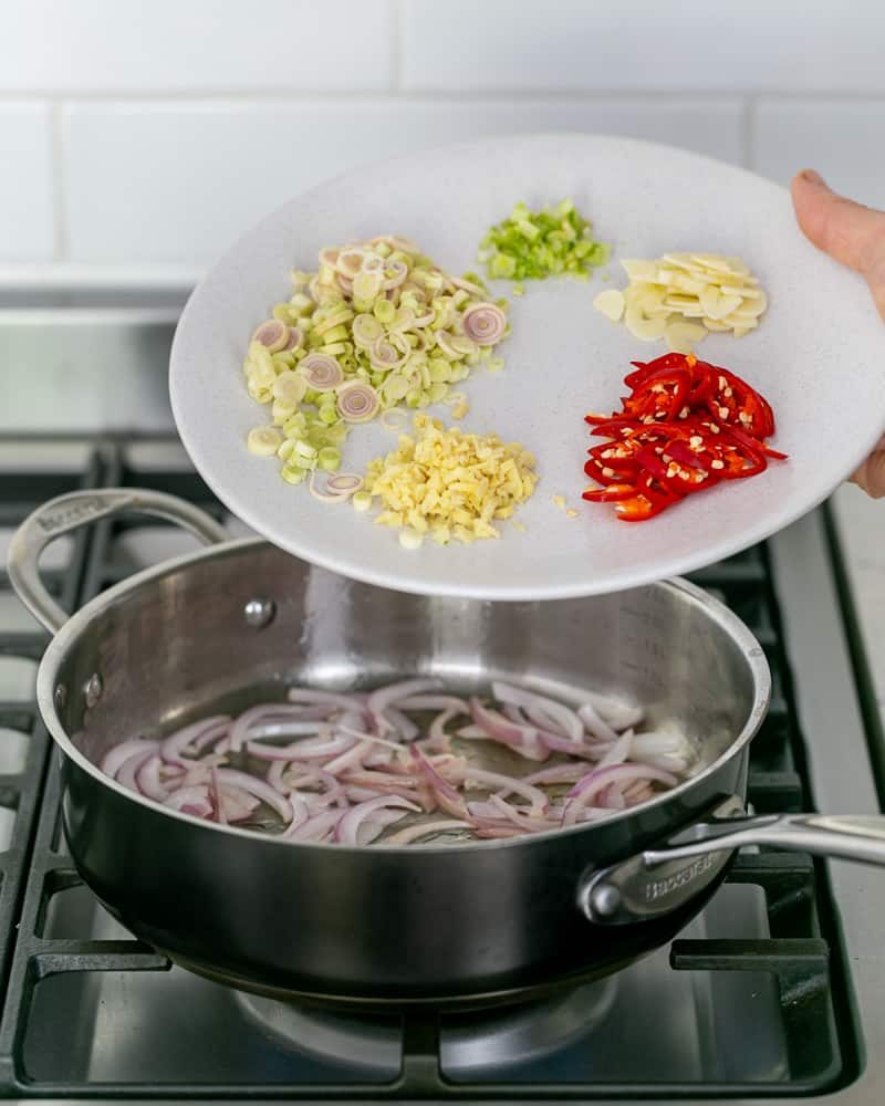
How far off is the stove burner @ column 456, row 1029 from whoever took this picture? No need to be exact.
31 in
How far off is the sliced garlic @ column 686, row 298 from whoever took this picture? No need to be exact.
35 in
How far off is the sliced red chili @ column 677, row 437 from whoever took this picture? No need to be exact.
33 in
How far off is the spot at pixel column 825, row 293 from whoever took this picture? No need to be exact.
35 in
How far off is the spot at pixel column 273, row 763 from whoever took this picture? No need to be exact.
35 in
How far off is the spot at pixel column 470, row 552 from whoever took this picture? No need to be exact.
32 in
